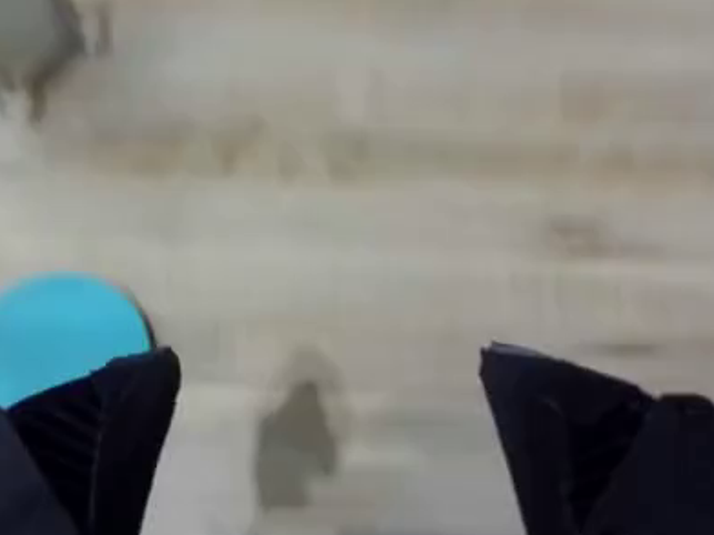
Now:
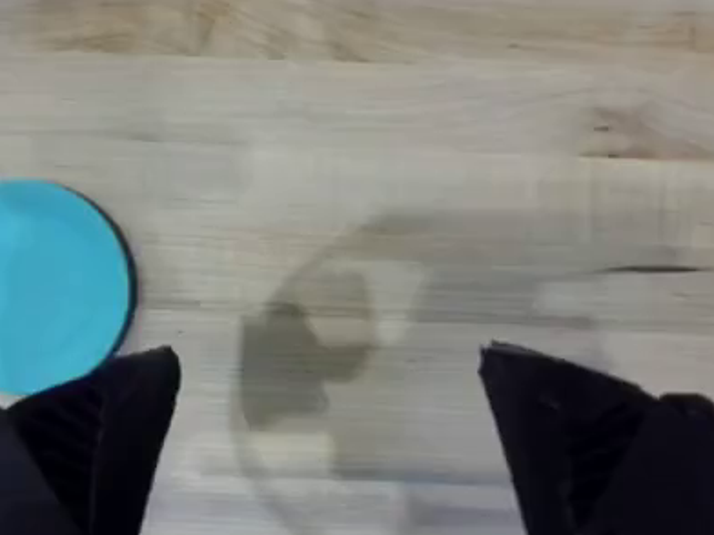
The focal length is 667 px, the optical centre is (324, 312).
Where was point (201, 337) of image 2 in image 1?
[216, 412]
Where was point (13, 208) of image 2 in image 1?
[55, 295]
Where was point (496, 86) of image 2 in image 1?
[470, 200]
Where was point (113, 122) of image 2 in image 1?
[148, 227]
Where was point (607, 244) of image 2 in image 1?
[574, 329]
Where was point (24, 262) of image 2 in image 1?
[59, 342]
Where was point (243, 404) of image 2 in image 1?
[250, 475]
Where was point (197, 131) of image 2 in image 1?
[219, 234]
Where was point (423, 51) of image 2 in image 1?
[409, 173]
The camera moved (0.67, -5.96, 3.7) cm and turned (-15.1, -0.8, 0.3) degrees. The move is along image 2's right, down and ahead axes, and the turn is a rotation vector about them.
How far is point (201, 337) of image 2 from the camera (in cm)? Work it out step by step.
In image 1: (216, 412)
Lens distortion: small
Without the rotation = (216, 412) rotated by (15.1, 0.8, -0.3) degrees = (226, 236)
Parallax in y = 236 - 337 = -101 px
Pixels from centre = 236 - 312 = -76 px
Depth = (focal length × move down - pixels from centre × move ahead) / parallax = (667 × (-5.96) - (-76) × 3.7) / (-101) = (-3975.32 - (-281.2)) / (-101) = -3694.12 / (-101) = 36.6 cm
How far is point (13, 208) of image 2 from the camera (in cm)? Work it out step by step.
In image 1: (55, 295)
Lens distortion: small
Without the rotation = (55, 295) rotated by (15.1, 0.8, -0.3) degrees = (54, 116)
Parallax in y = 116 - 208 = -92 px
Pixels from centre = 116 - 312 = -196 px
Depth = (focal length × move down - pixels from centre × move ahead) / parallax = (667 × (-5.96) - (-196) × 3.7) / (-92) = (-3975.32 - (-725.2)) / (-92) = -3250.12 / (-92) = 35.3 cm
